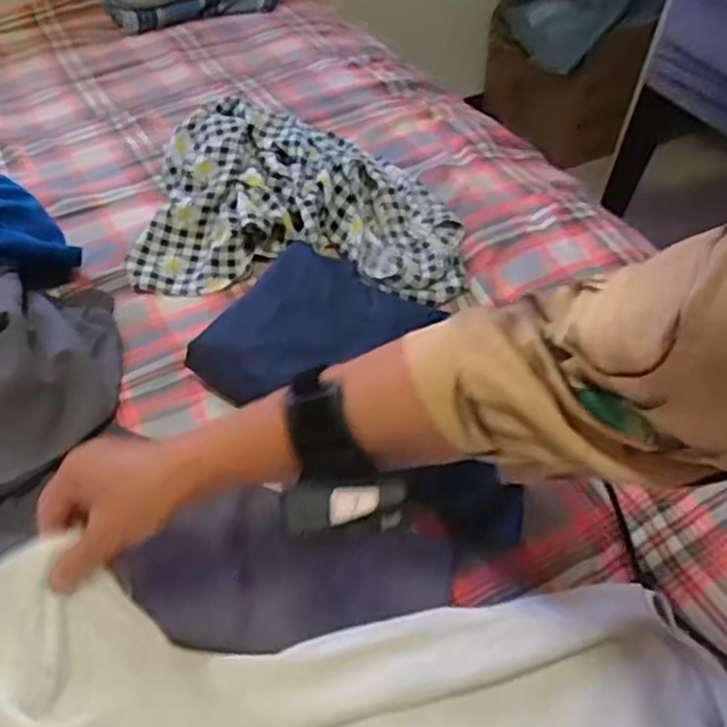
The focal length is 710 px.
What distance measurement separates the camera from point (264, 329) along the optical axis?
63.2cm

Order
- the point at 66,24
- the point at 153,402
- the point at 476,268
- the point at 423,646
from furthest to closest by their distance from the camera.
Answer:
the point at 66,24, the point at 476,268, the point at 153,402, the point at 423,646

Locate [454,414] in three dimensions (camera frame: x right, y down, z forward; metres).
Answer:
(0.046, 0.025, 0.392)

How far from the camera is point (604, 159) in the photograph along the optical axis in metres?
1.809

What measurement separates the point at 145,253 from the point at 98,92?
1.446 feet

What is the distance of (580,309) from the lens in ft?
1.160

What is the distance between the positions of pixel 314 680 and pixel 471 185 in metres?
0.589

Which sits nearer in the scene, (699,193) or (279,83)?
(279,83)

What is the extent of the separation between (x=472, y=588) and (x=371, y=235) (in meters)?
0.382

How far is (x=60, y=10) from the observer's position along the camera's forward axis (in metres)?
1.223

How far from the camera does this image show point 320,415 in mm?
405

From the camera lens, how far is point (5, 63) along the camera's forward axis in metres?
1.121

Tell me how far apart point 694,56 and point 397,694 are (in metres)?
1.023

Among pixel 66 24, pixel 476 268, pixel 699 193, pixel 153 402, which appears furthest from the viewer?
pixel 699 193

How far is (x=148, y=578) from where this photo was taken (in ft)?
1.644

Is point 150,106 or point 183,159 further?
point 150,106

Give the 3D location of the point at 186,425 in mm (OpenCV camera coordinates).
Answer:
(-161, 54, 635)

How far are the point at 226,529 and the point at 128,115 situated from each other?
71.2 cm

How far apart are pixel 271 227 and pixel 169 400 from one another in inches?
8.83

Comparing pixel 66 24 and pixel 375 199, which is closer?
pixel 375 199

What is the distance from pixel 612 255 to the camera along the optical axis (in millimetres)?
801

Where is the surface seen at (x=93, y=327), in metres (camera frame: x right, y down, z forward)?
(-0.269, -0.036, 0.678)

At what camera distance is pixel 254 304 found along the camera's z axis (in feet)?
2.122
